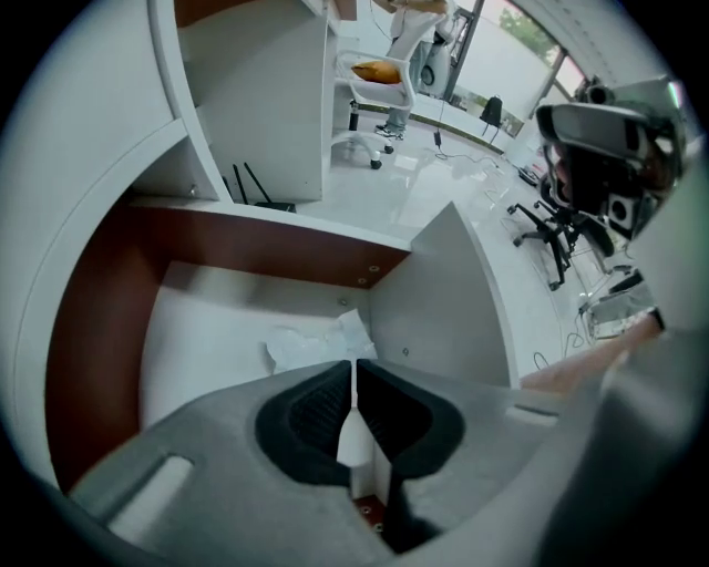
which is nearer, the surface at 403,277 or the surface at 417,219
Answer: surface at 403,277
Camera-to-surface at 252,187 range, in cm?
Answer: 53.5
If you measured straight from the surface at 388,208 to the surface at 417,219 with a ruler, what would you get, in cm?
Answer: 13.7
